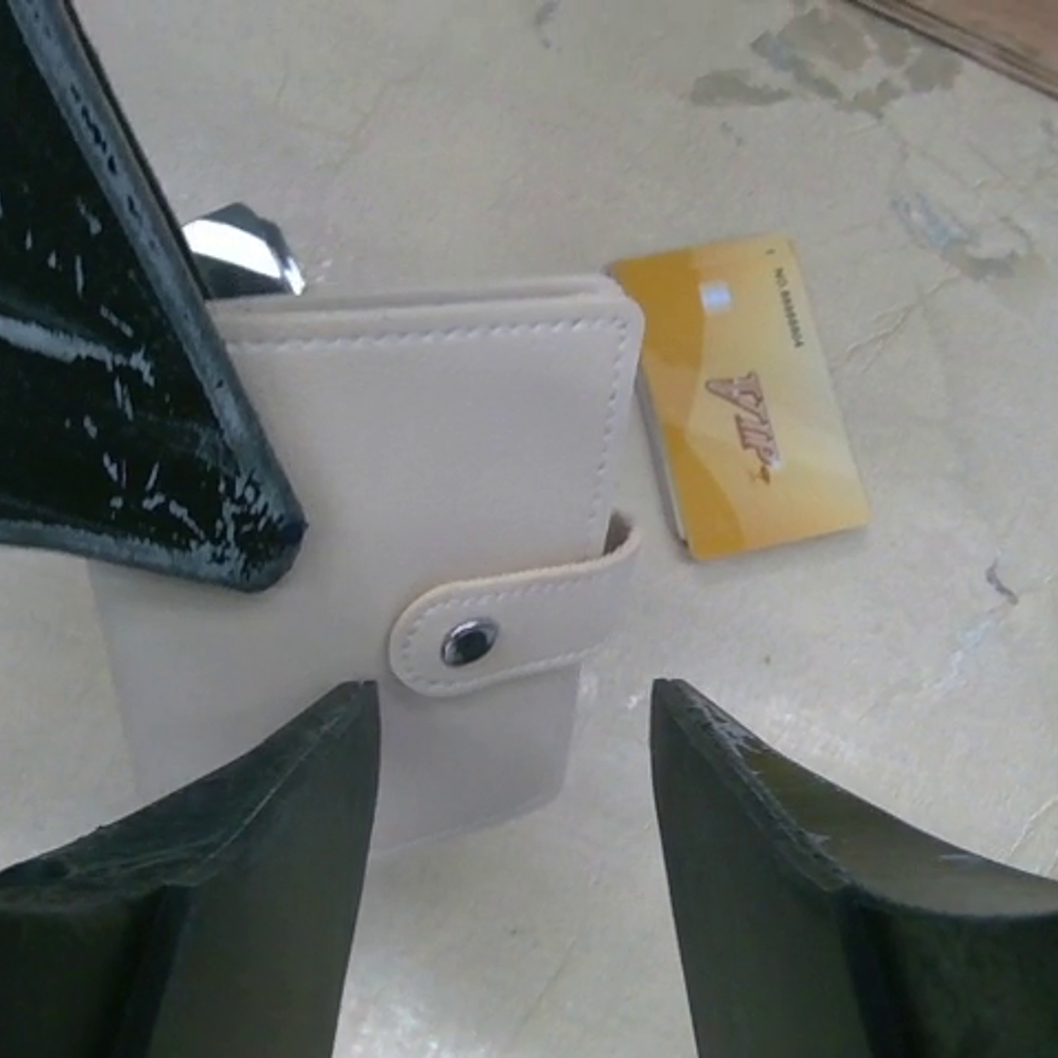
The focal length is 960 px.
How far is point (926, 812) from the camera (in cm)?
27.5
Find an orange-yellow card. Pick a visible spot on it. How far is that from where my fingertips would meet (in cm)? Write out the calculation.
Where the fingertips would meet: at (510, 711), depth ≈ 14.8 cm
Orange-yellow card: at (761, 479), depth ≈ 27.5 cm
Ahead = object depth - fingertip depth = 27.5 - 14.8 = 12.7 cm
Right of the fingertips ≈ 7.0 cm
Down from the fingertips ≈ -4.4 cm
Straight-line distance = sqrt(ahead^2 + right^2 + down^2) = sqrt(12.7^2 + 7.0^2 + (-4.4)^2) = 15.2 cm
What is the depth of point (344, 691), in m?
0.134
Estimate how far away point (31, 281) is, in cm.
9.5
